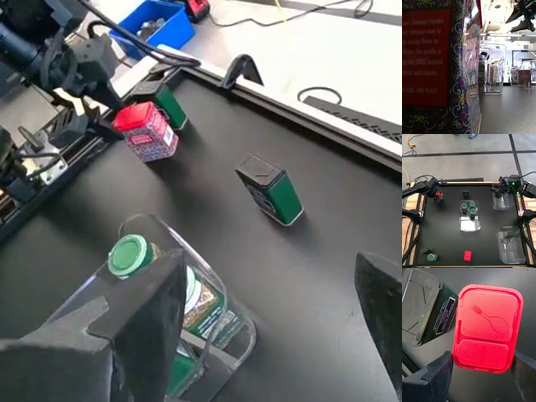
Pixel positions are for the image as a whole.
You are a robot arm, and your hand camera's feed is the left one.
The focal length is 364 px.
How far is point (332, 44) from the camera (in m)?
1.878
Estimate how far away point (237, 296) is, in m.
0.422
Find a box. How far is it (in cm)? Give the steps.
Position in the image: (145, 127)
Opposite edges: (128, 106), (166, 157)
Size in pixels = sqrt((166 - 128)^2 + (157 - 106)^2) = 64 px
Physical size ≈ 9.8 cm
Depth = focal length * physical size / size in pixels = 364 * 9.8 / 64 = 55.7 cm
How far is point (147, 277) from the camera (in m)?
0.086
